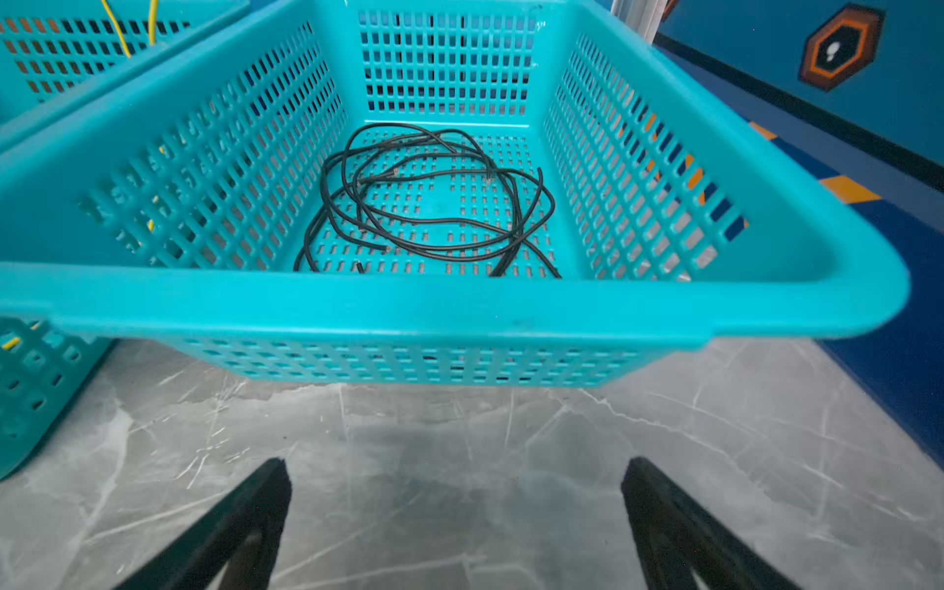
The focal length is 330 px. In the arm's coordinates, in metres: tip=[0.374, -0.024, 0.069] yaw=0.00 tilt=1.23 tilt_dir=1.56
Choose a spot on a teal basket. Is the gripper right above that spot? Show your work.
Teal basket: at (696, 240)
Spot straight below the gripper: (460, 523)
Error right in the image ~ 0.102 m
Error up in the image ~ 0.086 m
Image right, in the arm's axes = (cos(yaw), sin(yaw)) = (cos(0.00), sin(0.00)) = (1.000, 0.000)
Image up, in the arm's axes = (-sin(yaw), cos(yaw)) = (0.000, 1.000)
Move = error right * image right + error up * image up = 0.102 * (1.000, 0.000) + 0.086 * (0.000, 1.000) = (0.102, 0.086) m
New position = tip + move = (0.374, -0.024) + (0.102, 0.086) = (0.476, 0.062) m
Length of the move = sqrt(0.102**2 + 0.086**2) = 0.133 m
Lined up (within 0.02 m)? 0.133 >= 0.02, so no
